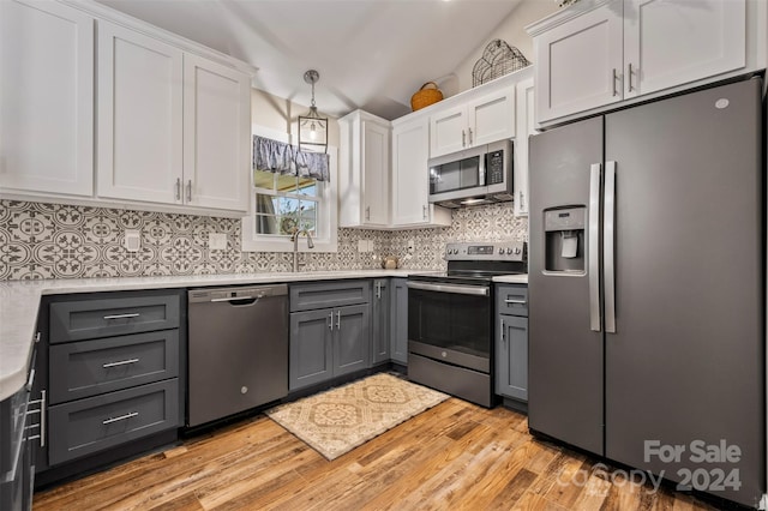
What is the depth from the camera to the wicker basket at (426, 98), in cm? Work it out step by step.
Edges: (410, 106), (442, 93)
Physical size parallel to the image plane ≈ 33.2 cm
Size in the image = √((442 − 410)² + (106 − 93)²) = 35 px
Focal length ≈ 370 px
Depth = focal length × physical size ÷ size in the image = 370 × 33.2 ÷ 35 = 351.0 cm
